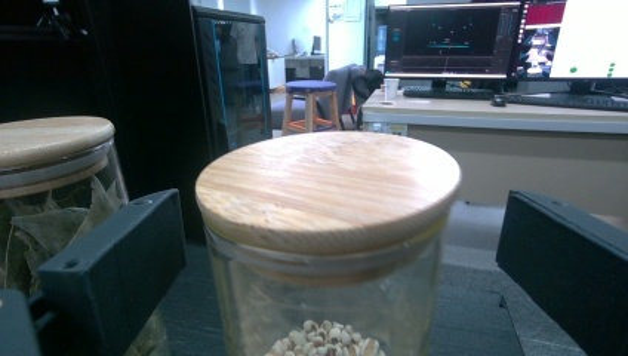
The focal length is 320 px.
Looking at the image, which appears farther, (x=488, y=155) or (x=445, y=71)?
(x=445, y=71)

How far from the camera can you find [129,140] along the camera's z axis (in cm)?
132.5

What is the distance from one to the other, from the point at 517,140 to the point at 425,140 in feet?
1.130

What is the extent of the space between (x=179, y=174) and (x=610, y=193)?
1.745 metres

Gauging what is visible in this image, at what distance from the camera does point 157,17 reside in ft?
3.763

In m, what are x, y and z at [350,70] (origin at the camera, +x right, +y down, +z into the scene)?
(0.368, -1.101, 3.286)

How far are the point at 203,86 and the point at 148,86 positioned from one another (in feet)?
0.747

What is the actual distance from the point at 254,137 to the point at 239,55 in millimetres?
447

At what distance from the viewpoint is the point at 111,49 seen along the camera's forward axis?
1186 millimetres

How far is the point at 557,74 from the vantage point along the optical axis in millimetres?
1457

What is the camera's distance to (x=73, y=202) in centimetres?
14.1

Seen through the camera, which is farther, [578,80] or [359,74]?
[359,74]

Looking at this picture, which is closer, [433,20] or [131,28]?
[131,28]

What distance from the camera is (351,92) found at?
3.381m

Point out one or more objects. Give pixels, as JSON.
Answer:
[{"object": "round wooden lid", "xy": [326, 245]}]

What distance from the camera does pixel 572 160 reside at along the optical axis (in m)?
1.238

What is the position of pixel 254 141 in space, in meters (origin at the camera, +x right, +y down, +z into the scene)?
(-0.333, -0.206, 1.797)

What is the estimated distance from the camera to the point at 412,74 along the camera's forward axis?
166.6cm
